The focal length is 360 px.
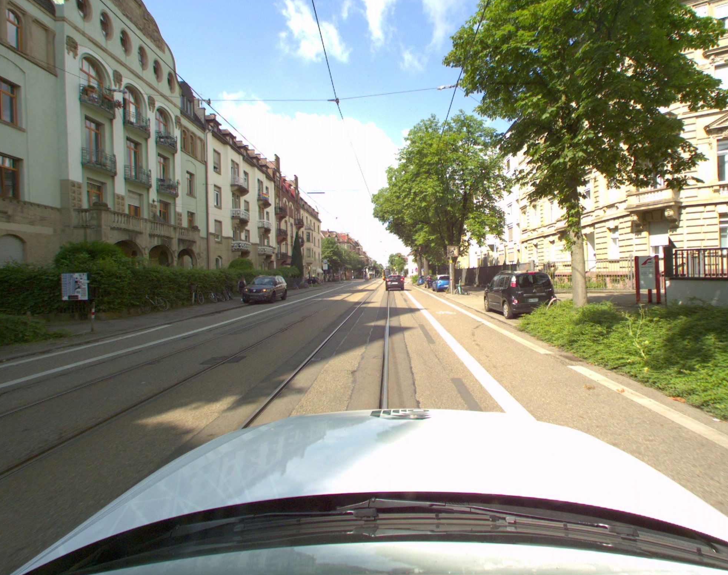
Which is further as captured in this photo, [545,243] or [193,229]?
[545,243]

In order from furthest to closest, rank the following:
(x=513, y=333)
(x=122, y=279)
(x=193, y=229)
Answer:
1. (x=193, y=229)
2. (x=122, y=279)
3. (x=513, y=333)

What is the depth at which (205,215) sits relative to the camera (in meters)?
34.9

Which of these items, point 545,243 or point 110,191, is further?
point 545,243

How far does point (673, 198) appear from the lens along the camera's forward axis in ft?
56.6

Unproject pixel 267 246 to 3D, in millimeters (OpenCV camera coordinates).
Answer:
(-13050, -5601, 50540)

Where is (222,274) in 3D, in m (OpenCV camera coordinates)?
(-9.20, -0.87, 24.67)

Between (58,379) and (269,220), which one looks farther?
(269,220)

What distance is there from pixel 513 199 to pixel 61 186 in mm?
39307

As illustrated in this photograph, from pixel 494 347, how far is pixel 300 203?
69.2m

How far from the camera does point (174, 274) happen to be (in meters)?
19.7

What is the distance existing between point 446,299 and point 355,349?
15435mm

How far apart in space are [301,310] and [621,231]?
19905mm

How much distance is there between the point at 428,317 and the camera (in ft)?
41.4

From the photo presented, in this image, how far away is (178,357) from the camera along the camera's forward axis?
762cm

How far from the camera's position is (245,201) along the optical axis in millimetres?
44924

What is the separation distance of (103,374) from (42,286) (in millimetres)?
12036

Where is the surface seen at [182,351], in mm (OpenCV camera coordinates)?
(-3907, 1357, 8291)

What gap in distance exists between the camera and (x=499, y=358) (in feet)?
21.3

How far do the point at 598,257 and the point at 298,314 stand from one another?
21.0 meters

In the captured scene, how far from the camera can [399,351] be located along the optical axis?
23.8ft

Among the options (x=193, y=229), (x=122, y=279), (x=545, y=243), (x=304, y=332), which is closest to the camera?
(x=304, y=332)

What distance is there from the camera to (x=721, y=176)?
68.2ft
